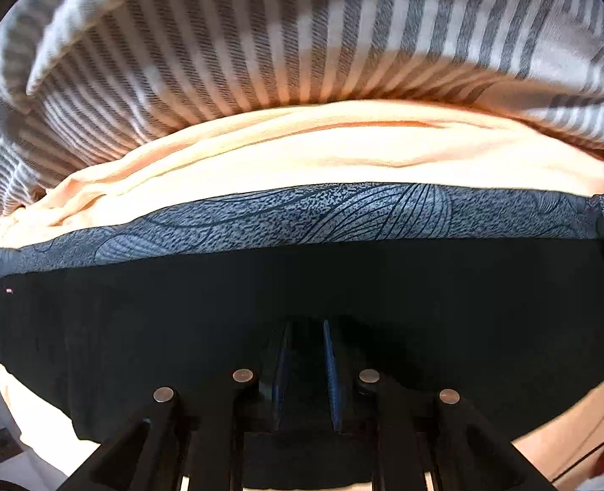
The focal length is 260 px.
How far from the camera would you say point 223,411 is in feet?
0.223

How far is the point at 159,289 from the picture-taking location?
0.536ft

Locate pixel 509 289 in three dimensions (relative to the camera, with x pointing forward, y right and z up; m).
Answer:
(0.135, 0.143, -0.029)

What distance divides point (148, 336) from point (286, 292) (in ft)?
0.342

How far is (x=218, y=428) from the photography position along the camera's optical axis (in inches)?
2.41

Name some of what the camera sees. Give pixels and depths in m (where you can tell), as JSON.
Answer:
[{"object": "peach cloth", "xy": [305, 156]}, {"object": "grey-blue patterned waistband", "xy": [347, 220]}, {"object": "black pants", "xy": [263, 308], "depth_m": 0.149}, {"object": "grey-and-white striped cloth", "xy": [263, 47]}]

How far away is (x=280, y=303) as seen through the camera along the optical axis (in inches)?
5.89

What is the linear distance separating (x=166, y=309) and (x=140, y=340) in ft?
0.109

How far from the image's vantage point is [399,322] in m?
0.138

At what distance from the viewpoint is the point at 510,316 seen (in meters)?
0.127

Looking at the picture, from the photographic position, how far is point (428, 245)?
15.4 cm

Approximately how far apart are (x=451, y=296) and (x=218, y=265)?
151 millimetres

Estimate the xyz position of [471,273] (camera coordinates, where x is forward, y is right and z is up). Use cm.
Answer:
(14.3, 11.0, -1.7)

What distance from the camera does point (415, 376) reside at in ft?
0.399

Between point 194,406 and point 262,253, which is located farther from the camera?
point 262,253

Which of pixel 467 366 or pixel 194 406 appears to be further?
pixel 467 366

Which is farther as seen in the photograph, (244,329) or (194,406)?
(244,329)

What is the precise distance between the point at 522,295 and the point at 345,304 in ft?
0.425
